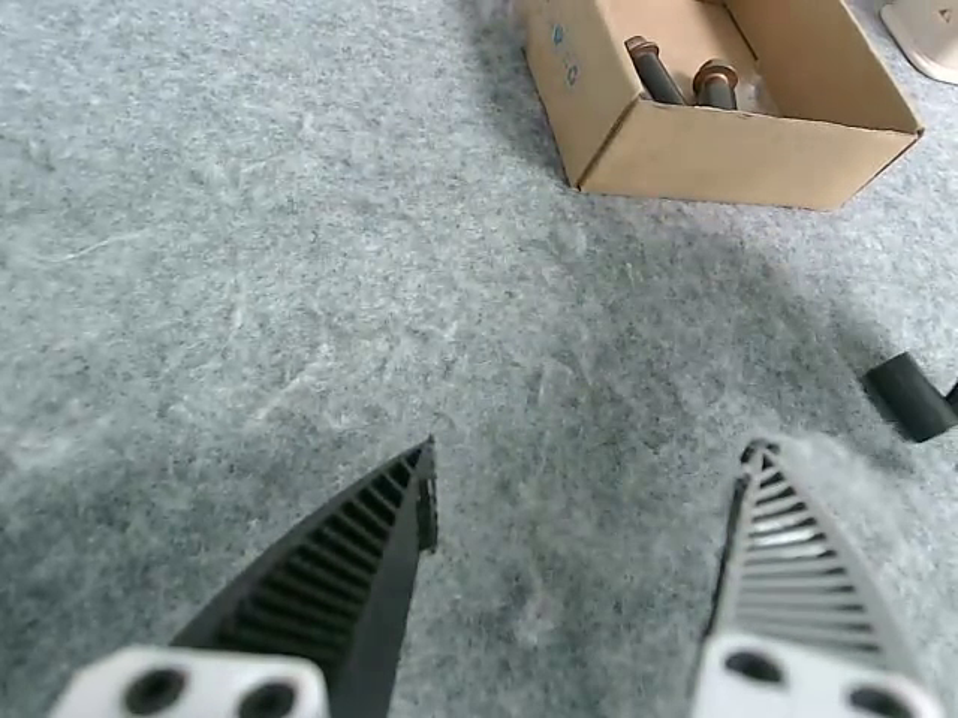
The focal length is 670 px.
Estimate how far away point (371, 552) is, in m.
0.102
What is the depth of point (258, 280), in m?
0.207
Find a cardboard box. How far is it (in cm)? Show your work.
Position in the image: (719, 150)
Edges: (544, 105), (909, 105)
Size in pixels = 909 - 544 = 365 px
Real size ≈ 15.9 cm
Distance = focal length × real size / size in pixels = 670 × 15.9 / 365 = 29.2 cm
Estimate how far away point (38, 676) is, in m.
0.144
